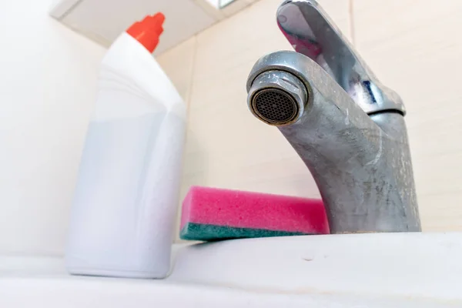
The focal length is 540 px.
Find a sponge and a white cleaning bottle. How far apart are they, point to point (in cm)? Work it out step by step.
Sponge: at (248, 215), depth ~ 43.2 cm
White cleaning bottle: at (130, 165), depth ~ 51.1 cm
Offset across the image ~ 11.5 cm
Depth offset = 51.1 - 43.2 = 7.9 cm
Straight-line distance = sqrt(offset across the image**2 + depth offset**2) = sqrt(11.5**2 + 7.9**2) = 14.0 cm
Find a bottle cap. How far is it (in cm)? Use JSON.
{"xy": [148, 31], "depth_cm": 58.2}
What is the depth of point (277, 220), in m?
0.434
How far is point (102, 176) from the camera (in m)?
0.512
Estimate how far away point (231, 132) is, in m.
0.624
